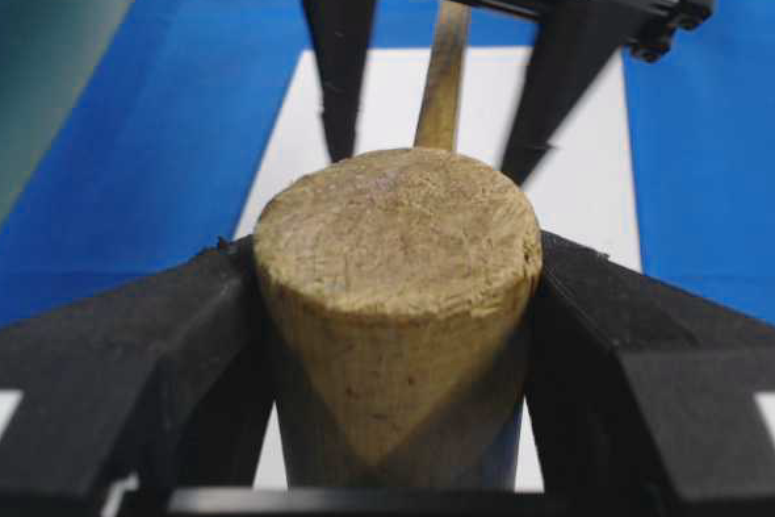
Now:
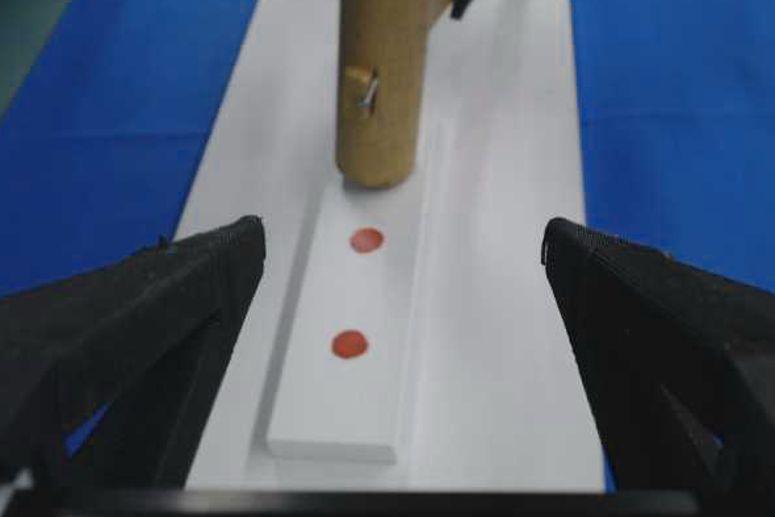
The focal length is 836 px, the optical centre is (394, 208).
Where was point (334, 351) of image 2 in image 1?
out of view
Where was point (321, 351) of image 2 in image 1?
out of view
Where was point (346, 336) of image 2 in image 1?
out of view
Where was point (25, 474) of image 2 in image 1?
on the gripper
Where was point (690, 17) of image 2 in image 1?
[768, 156]
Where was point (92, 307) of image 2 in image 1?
on the gripper
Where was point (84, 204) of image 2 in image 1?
hidden
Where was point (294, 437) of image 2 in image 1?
out of view
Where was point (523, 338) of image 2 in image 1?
out of view
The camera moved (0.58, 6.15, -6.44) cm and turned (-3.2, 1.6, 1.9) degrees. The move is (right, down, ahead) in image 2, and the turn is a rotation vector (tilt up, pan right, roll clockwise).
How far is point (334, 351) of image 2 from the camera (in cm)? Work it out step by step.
Match in image 1: out of view, so can't triangulate
Estimated depth ≈ 37.5 cm
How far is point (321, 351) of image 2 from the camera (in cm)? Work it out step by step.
Match in image 1: out of view, so can't triangulate
Estimated depth ≈ 37.6 cm
